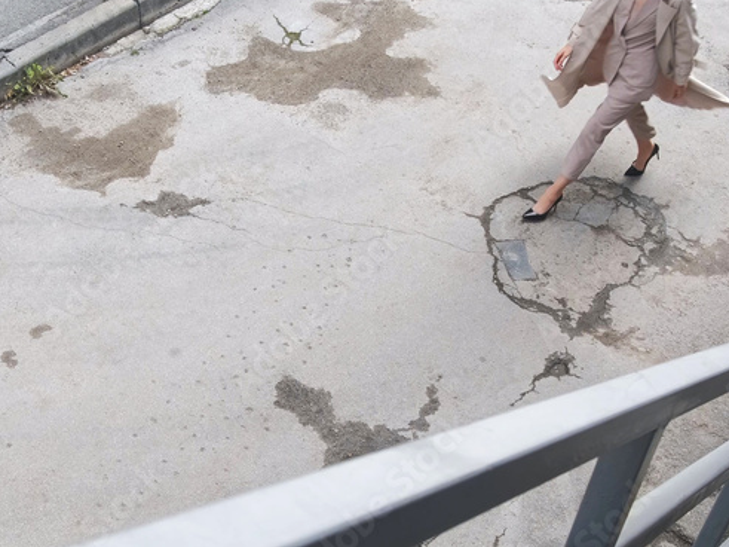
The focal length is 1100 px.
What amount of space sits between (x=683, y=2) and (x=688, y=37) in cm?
21

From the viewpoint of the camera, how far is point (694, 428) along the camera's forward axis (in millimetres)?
5462

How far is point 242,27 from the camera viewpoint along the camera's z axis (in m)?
7.83

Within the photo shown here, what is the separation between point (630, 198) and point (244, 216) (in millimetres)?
2410

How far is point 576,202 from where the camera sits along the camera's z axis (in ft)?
22.2

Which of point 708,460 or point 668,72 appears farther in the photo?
point 668,72

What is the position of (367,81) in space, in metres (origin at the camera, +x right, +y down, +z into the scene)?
(0.03, -1.29, 7.45)

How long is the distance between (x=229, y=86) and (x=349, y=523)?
6629 millimetres

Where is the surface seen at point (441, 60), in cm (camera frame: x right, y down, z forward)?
(55, -149, 770)

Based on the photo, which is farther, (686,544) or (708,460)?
(686,544)

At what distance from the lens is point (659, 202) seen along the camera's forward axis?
22.3 ft

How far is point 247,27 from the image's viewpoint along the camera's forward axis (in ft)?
25.7

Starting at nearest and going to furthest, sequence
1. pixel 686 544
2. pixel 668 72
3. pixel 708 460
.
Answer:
pixel 708 460, pixel 686 544, pixel 668 72

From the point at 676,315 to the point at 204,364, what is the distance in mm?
2617

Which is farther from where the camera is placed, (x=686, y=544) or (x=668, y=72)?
(x=668, y=72)

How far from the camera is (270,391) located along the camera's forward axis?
17.7ft

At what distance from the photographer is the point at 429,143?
7034 millimetres

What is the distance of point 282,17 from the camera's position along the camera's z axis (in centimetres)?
794

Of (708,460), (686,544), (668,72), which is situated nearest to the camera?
(708,460)

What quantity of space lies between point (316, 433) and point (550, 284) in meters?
1.73

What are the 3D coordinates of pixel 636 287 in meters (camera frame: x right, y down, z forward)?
(1.57, 0.08, 6.22)

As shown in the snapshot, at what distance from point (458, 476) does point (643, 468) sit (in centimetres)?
60

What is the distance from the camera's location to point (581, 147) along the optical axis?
21.2 ft
